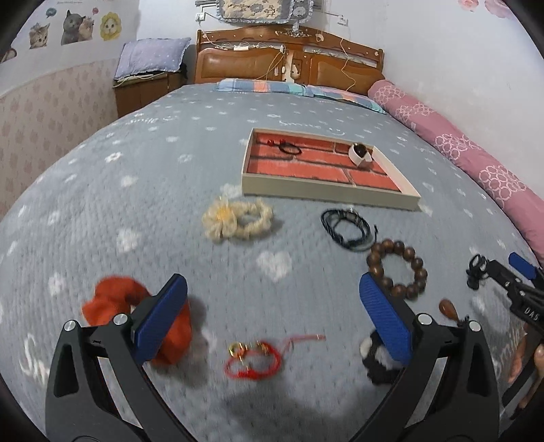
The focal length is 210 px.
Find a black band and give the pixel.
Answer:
(289, 149)

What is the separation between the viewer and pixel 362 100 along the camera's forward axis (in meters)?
1.348

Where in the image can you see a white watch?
[360,155]

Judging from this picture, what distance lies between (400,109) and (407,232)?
4.448 feet

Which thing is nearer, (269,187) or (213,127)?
(269,187)

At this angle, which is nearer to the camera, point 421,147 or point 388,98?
point 421,147

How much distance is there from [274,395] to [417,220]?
0.361 metres

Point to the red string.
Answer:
[253, 360]

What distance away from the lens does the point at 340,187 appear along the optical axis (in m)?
0.310

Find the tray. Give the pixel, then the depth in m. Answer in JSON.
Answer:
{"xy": [323, 190], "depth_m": 0.316}

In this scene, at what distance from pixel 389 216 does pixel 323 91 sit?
1397 millimetres

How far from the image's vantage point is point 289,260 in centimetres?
23.7

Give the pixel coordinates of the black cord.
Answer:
(347, 226)

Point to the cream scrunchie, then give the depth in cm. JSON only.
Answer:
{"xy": [236, 221], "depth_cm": 24.7}

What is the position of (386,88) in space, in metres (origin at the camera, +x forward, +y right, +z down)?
(1.322, 0.948, -1.066)

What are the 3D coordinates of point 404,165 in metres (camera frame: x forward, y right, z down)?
(0.522, 0.394, -0.152)

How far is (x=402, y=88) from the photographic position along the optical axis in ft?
4.251

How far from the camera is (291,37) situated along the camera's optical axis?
138.0 cm

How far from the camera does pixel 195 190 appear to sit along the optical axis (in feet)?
1.044

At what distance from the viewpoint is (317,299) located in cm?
20.0

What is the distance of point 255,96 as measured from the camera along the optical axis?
3.629 feet

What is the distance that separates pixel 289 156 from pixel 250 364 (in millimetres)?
397

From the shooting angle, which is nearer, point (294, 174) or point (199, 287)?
point (199, 287)
